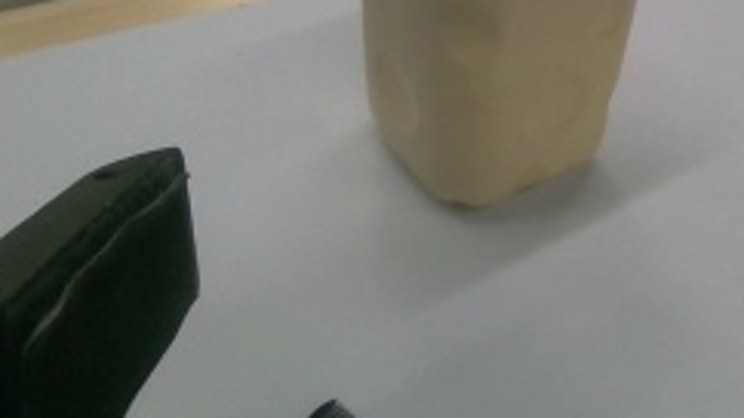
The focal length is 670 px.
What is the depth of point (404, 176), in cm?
27.6
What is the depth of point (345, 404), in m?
0.202
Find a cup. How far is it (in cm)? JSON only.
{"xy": [453, 87], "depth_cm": 22.0}
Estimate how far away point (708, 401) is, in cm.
20.4
